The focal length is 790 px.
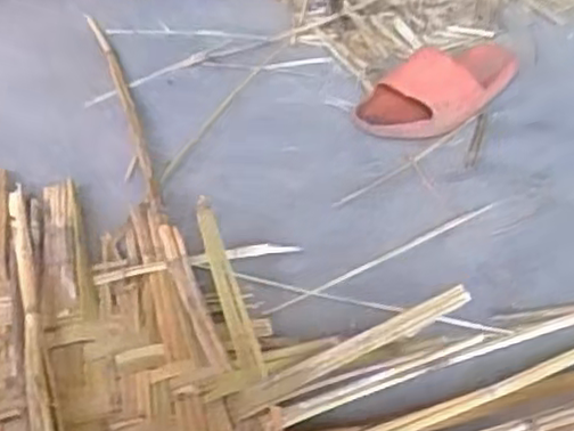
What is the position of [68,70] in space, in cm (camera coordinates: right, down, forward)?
(-30.7, -20.5, 112.6)

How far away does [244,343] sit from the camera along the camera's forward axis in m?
0.65

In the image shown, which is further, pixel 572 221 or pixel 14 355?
pixel 572 221

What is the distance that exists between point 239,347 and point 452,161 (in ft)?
1.25

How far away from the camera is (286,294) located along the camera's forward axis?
0.72 meters

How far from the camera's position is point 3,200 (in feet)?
2.79

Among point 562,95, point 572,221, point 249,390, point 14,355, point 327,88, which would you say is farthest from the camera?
point 327,88

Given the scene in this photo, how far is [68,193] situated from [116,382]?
29.8cm

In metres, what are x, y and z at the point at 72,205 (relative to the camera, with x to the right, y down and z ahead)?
(-0.227, -0.010, 0.844)

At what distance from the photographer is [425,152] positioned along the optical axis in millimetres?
924

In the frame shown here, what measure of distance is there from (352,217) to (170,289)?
0.729ft

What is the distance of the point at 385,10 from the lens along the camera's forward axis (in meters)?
1.28

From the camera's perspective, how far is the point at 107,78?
42.03 inches

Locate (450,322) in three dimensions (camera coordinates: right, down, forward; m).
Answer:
(0.139, 0.091, 0.668)

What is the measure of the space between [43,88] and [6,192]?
1.121 ft

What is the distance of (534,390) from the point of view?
1.970 ft

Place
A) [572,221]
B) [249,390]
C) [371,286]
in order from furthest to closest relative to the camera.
[572,221] > [371,286] > [249,390]

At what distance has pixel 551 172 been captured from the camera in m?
0.87

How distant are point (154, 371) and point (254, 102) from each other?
0.53m

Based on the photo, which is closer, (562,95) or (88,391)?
(88,391)

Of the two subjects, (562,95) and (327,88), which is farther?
(327,88)

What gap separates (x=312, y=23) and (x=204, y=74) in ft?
0.71

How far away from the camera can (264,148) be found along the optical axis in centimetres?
98.3
